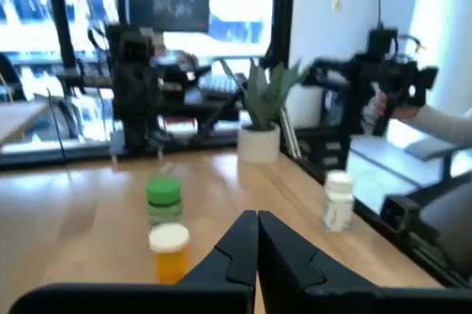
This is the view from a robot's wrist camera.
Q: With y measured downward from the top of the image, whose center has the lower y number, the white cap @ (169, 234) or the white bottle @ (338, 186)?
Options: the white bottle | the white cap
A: the white bottle
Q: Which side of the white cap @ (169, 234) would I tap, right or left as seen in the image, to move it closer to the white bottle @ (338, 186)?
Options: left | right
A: left
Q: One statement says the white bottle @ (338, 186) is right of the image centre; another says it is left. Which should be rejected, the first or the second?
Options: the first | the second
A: the second
